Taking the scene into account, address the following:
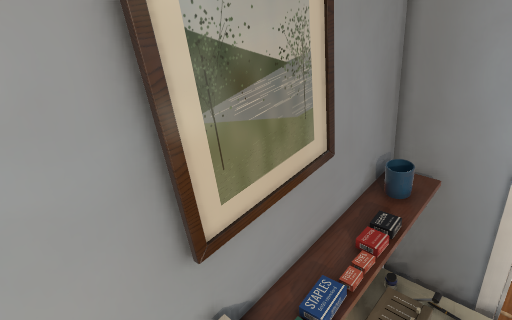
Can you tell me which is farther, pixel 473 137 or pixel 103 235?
pixel 473 137

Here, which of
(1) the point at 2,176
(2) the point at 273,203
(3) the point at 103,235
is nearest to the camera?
(1) the point at 2,176

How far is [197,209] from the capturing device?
1.739ft

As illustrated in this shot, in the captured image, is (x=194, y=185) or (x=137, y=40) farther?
(x=194, y=185)

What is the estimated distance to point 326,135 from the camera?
779 millimetres

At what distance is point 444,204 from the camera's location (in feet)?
3.799

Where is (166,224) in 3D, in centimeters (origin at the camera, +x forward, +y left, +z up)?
(53.0, 13.7, -9.9)

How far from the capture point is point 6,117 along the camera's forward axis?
344 mm

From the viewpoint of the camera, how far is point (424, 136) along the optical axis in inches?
43.37

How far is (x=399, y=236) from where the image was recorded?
0.899 meters

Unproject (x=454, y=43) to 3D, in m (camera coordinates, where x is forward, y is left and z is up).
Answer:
(0.932, -0.533, 0.313)

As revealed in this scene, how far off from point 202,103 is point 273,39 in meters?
0.174

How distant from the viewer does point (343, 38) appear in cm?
76.8

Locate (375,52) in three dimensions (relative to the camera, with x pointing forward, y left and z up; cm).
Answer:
(90.1, -31.0, 27.9)

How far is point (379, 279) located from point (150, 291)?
3.481ft

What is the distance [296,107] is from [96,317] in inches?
18.67

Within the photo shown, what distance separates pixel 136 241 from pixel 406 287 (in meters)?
1.146

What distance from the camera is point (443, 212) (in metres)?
1.173

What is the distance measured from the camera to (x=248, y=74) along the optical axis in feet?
1.792

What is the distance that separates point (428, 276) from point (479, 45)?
868 mm

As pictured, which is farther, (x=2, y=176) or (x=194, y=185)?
(x=194, y=185)

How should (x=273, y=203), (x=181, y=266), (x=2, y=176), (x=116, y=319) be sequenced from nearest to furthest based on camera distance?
(x=2, y=176) → (x=116, y=319) → (x=181, y=266) → (x=273, y=203)

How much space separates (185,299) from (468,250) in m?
1.016
